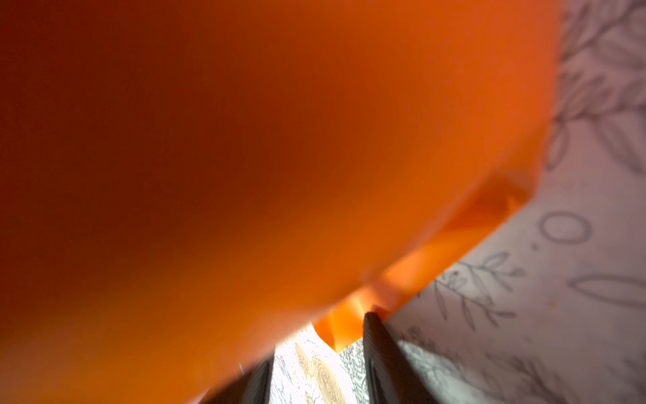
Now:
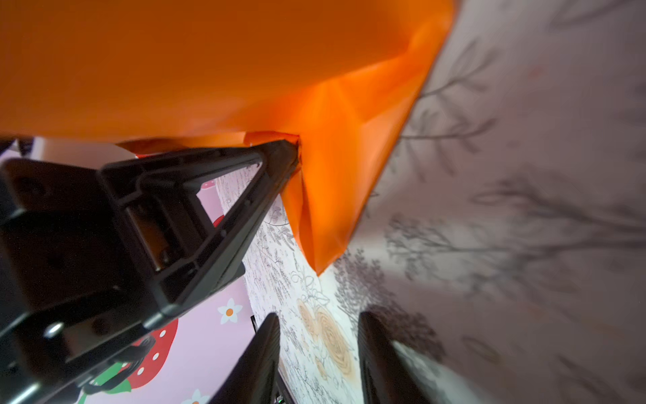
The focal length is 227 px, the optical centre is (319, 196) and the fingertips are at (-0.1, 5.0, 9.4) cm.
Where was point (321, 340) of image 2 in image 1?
[315, 381]
